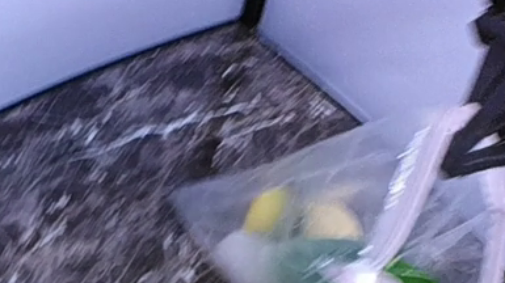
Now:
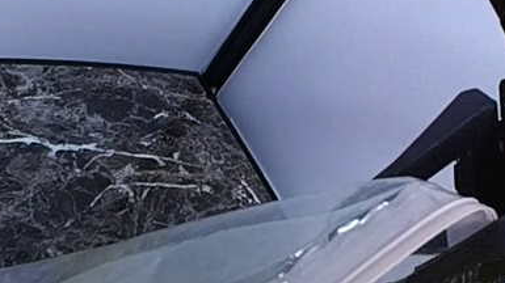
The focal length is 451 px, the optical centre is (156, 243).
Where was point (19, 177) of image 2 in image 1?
[151, 164]
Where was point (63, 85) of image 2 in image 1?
[143, 78]
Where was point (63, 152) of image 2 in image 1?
[172, 133]
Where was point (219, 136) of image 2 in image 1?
[278, 71]
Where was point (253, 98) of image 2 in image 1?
[290, 27]
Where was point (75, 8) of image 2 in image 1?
[124, 12]
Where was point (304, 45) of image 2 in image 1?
out of view
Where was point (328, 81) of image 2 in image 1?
out of view
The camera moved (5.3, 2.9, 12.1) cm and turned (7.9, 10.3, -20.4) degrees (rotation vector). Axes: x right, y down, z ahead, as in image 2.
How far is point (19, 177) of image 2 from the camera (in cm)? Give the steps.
In image 1: (151, 164)
Lens distortion: too large to triangulate
Depth ~ 42.7 cm
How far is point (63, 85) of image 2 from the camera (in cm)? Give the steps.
In image 1: (143, 78)
Lens distortion: too large to triangulate
Depth ~ 52.9 cm
